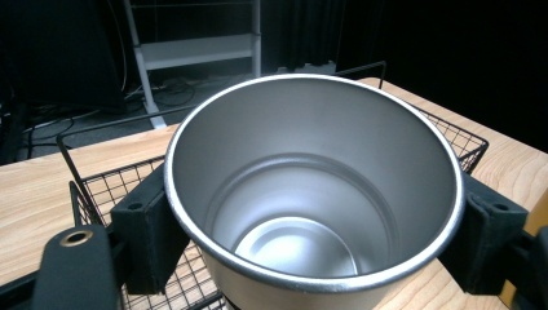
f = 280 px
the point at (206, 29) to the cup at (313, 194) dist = 201 centimetres
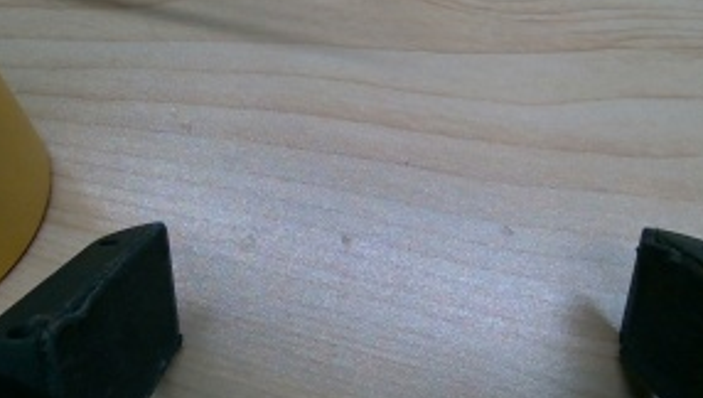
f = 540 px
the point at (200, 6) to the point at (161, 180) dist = 5 centimetres
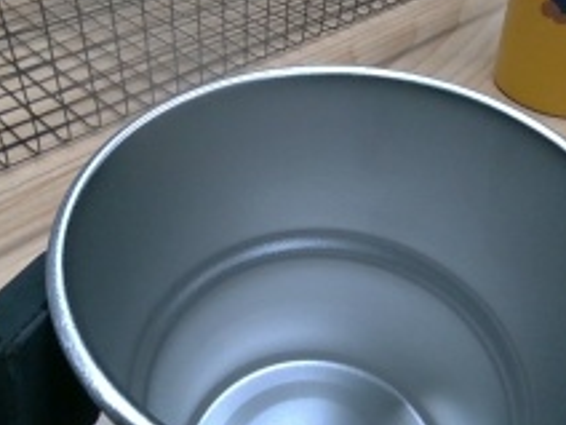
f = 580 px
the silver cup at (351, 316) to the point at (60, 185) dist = 14 centimetres
